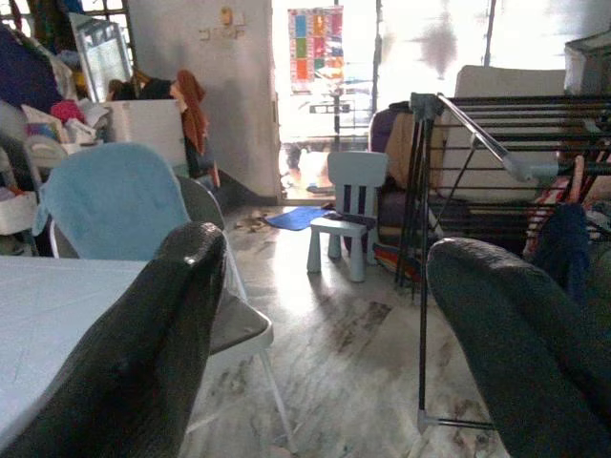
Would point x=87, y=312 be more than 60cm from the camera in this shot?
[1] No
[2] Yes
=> 1
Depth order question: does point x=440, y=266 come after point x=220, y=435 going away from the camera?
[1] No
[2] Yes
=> 1
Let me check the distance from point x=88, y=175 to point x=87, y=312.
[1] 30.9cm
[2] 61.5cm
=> 2
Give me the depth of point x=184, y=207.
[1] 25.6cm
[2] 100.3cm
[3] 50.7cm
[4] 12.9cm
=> 2
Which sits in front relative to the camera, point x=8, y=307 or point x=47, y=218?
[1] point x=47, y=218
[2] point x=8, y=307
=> 2
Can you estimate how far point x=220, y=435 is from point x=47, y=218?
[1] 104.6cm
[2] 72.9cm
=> 2
